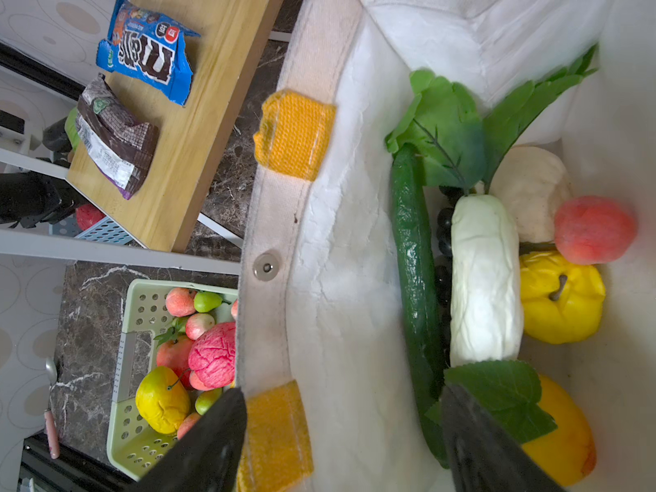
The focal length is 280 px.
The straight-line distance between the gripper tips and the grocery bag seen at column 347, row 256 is 0.10 meters.
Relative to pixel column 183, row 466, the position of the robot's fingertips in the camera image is higher.
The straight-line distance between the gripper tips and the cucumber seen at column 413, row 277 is 0.13 meters.
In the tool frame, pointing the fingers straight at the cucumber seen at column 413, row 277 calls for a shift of 0.05 meters right and 0.03 meters down.
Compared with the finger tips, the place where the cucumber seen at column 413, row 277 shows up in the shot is higher.
